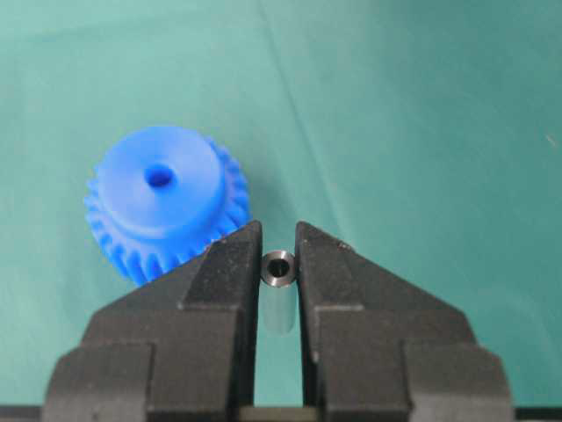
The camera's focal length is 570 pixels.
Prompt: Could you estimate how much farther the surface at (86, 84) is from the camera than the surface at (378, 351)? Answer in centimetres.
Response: 27.5 centimetres

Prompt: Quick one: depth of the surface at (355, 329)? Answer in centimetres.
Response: 9.0 centimetres

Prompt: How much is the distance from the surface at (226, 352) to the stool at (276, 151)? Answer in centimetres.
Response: not in view

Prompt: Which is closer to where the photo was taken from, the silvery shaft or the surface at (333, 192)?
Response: the silvery shaft

